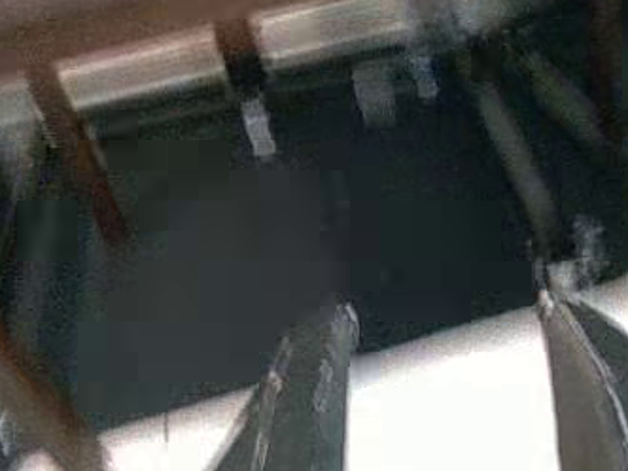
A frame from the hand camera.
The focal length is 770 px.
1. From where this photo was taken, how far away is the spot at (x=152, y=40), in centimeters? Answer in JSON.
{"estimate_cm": 60.3}
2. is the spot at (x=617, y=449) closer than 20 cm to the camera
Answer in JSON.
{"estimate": true}
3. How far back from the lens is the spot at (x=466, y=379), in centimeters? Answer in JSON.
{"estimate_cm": 100.8}
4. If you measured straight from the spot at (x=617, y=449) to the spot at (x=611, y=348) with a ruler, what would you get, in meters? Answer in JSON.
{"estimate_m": 0.015}
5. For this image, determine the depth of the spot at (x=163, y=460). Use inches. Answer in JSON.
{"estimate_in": 40.4}
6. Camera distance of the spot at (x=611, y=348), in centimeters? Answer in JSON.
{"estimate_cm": 8.8}
